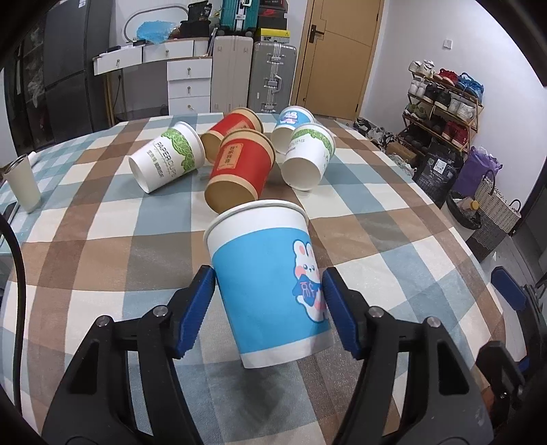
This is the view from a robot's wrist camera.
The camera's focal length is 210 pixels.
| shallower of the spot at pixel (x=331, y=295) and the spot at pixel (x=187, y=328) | The spot at pixel (x=187, y=328) |
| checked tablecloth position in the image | (x=103, y=246) |
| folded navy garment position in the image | Not found |
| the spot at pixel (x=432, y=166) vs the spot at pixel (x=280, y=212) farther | The spot at pixel (x=432, y=166) |
